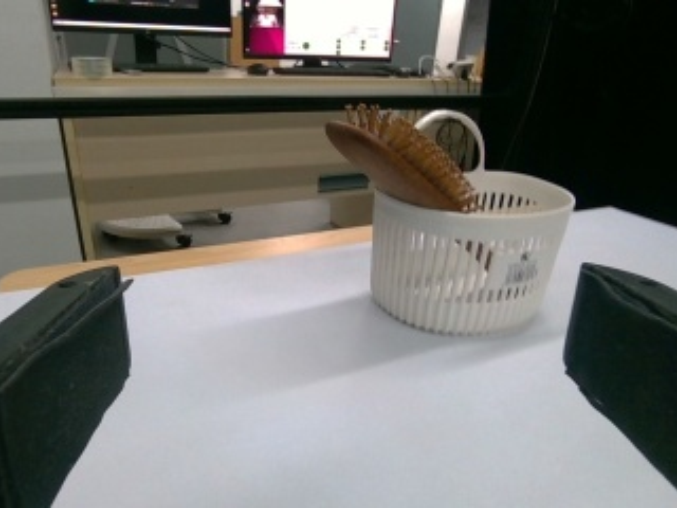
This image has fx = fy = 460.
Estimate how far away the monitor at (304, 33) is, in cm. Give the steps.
Physical span ≈ 60.8 cm
Edges: (242, 33), (392, 33)
Span in pixels = 392 - 242 = 150 px
Depth = focal length * physical span / span in pixels = 460 * 60.8 / 150 = 186.5 cm
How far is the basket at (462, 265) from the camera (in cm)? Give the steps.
Physical span ≈ 14.3 cm
Edges: (375, 208), (551, 268)
Span in pixels = sqrt((551 - 375)^2 + (268 - 208)^2) = 186 px
Depth = focal length * physical span / span in pixels = 460 * 14.3 / 186 = 35.4 cm
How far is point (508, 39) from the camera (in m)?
1.398
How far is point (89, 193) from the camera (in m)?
1.376
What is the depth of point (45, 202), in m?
1.301
